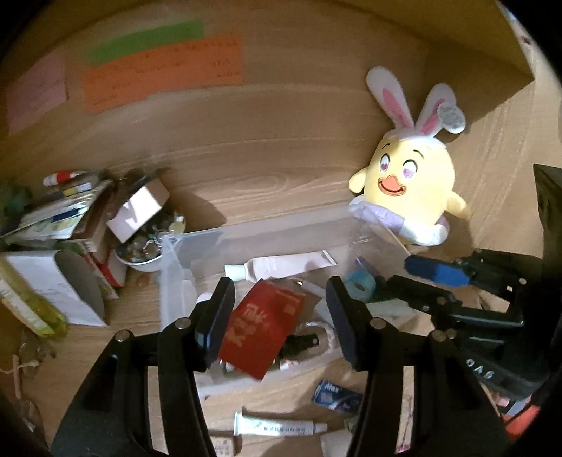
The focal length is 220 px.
the small blue pack at pixel (334, 396) → the yellow chick toy at pixel (411, 190) length	26.6 centimetres
point-to-point distance pixel (345, 216)–the red packet at pixel (260, 327)	18.3 centimetres
range to the yellow chick toy at pixel (411, 190)	25.1 centimetres
